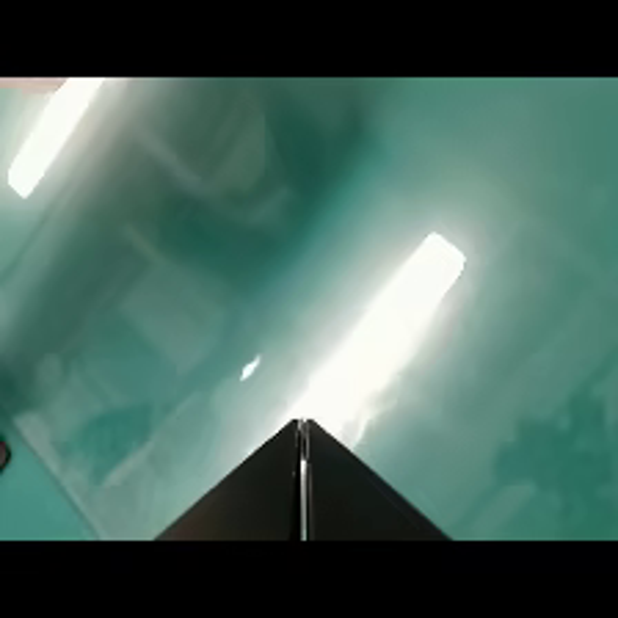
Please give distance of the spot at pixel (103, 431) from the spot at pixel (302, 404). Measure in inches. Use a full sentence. The segment joining the spot at pixel (103, 431) and the spot at pixel (302, 404) has a length of 7.6 inches.
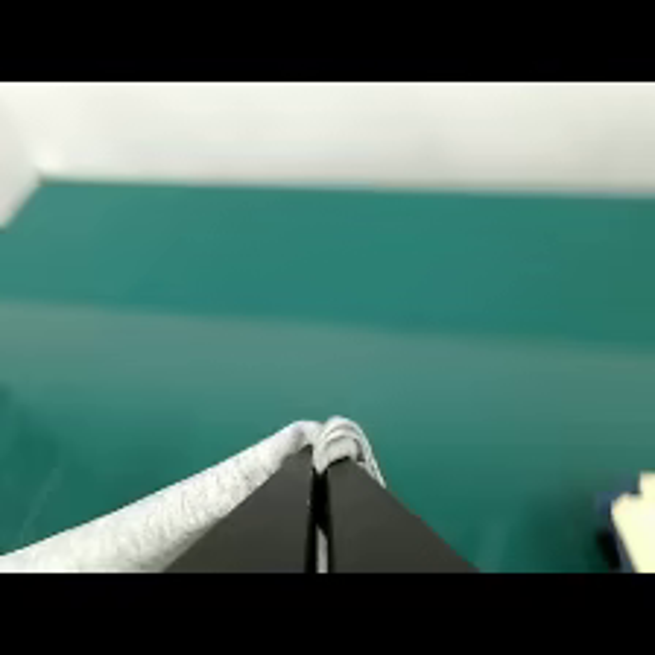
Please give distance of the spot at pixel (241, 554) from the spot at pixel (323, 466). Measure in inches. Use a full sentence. The segment joining the spot at pixel (241, 554) and the spot at pixel (323, 466) has a length of 1.7 inches.
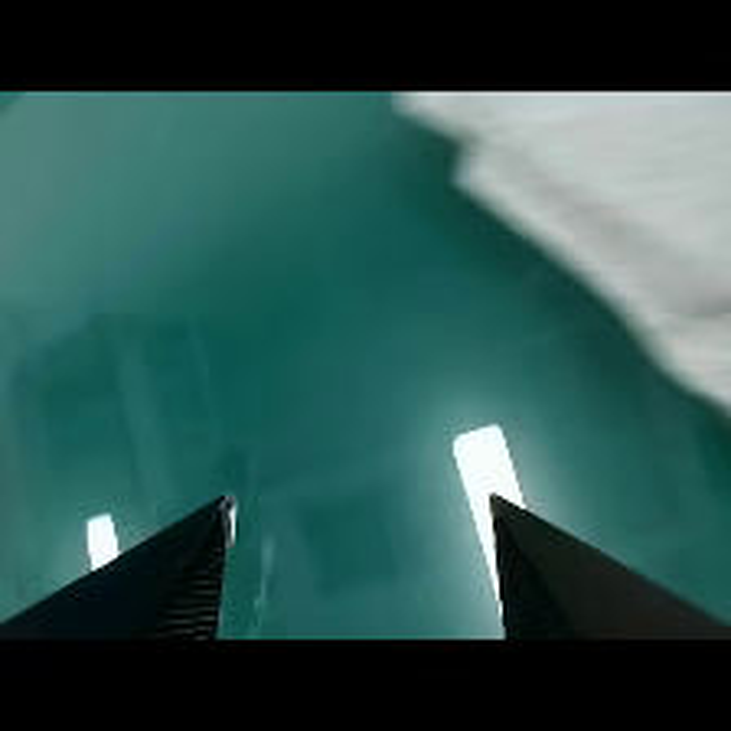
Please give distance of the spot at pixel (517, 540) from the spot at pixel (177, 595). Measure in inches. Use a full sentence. The segment joining the spot at pixel (517, 540) and the spot at pixel (177, 595) has a length of 2.5 inches.
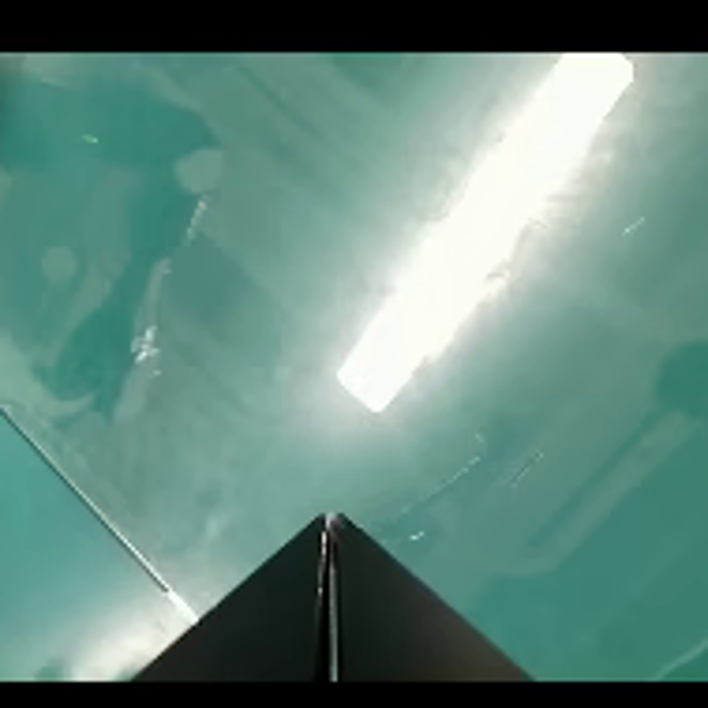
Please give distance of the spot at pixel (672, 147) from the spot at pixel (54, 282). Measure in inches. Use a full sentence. The segment joining the spot at pixel (672, 147) and the spot at pixel (54, 282) has a length of 13.1 inches.
